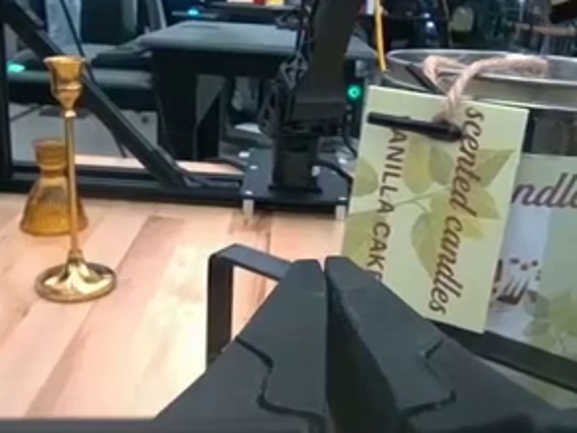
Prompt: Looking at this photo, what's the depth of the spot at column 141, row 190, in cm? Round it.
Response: 77 cm.

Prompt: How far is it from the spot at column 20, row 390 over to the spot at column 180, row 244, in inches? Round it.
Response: 10 in.

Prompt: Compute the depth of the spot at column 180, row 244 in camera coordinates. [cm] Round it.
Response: 65 cm.

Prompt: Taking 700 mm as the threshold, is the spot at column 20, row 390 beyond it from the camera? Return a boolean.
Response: False

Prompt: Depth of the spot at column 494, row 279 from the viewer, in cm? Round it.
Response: 15 cm.

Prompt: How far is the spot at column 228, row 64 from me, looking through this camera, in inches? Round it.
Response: 46 in.

